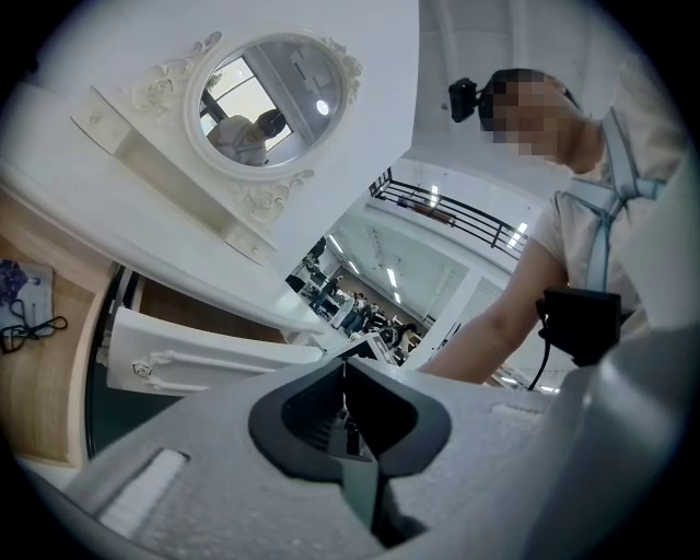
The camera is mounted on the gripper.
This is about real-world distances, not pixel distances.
[INFO] straight-line distance pixel (361, 205) to pixel (387, 303): 2.9 meters
[INFO] range to pixel (492, 249): 2.1 meters
[INFO] pixel (237, 179) or pixel (394, 217) farther away: pixel (394, 217)
[INFO] more remote of pixel (240, 156) and pixel (387, 303): pixel (387, 303)
[INFO] distance pixel (394, 217) to pixel (492, 249): 1.8 meters
[INFO] real distance pixel (217, 270) to pixel (240, 156): 0.4 meters
